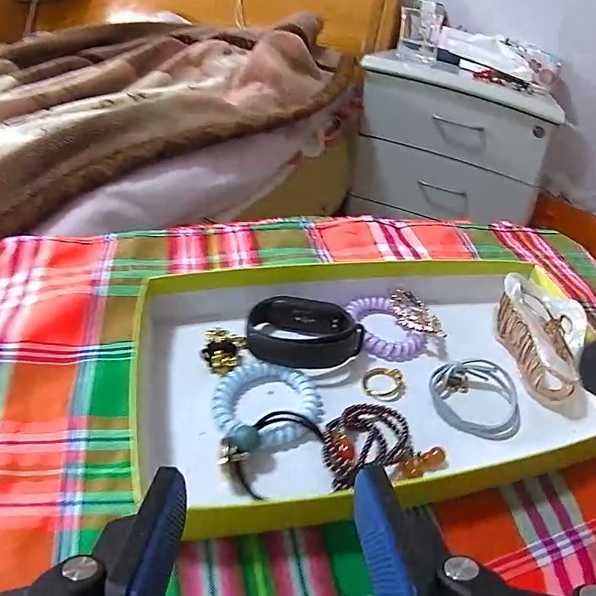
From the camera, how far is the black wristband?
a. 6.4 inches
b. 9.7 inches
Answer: b
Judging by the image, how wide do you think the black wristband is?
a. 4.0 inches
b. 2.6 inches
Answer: b
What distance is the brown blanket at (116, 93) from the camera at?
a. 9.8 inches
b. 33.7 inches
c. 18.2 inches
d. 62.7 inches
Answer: b
